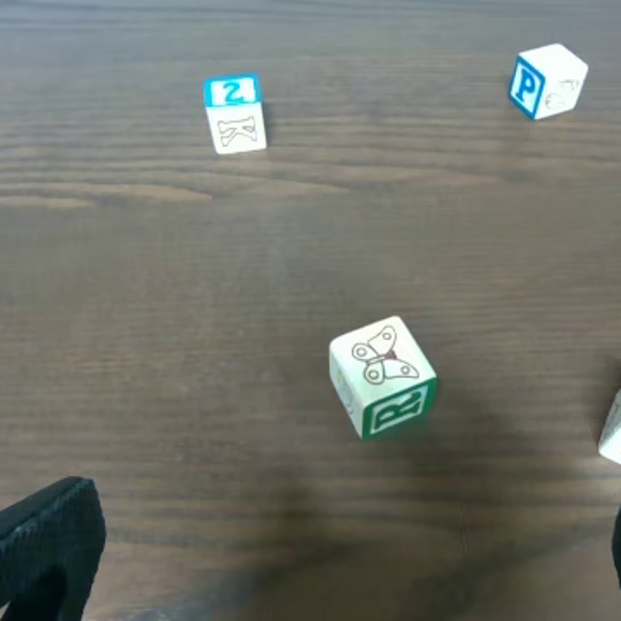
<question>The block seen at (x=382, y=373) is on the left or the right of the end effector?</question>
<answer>Right.</answer>
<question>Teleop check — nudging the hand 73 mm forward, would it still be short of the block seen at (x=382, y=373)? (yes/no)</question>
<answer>Yes.</answer>
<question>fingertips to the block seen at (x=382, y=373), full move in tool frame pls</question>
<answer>Right 11 mm, down 35 mm and forward 99 mm.</answer>
